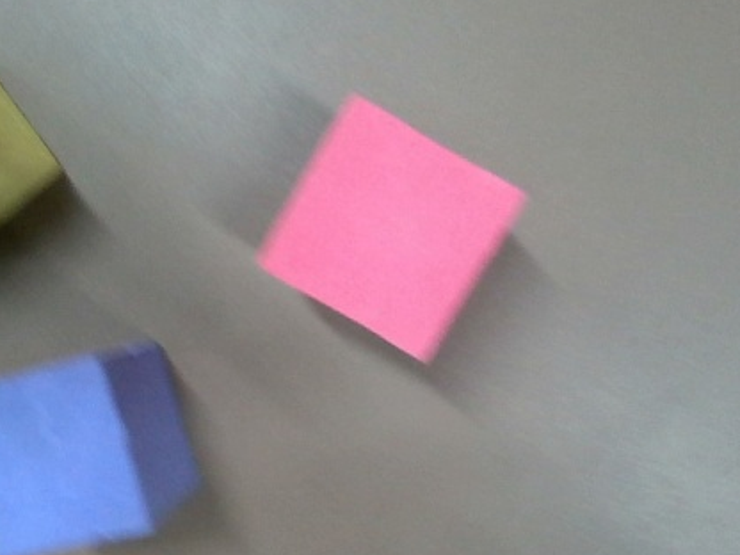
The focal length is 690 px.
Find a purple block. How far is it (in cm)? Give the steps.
Position in the image: (73, 449)
Edge pixels: (51, 365), (95, 544)
Size in the image = √((95 − 51)² + (544 − 365)²) = 184 px
Real size ≈ 6.1 cm
Depth = focal length × real size / size in the image = 690 × 6.1 / 184 = 22.9 cm
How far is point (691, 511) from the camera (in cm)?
27.0
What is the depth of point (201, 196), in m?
0.269
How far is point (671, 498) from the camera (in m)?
0.270
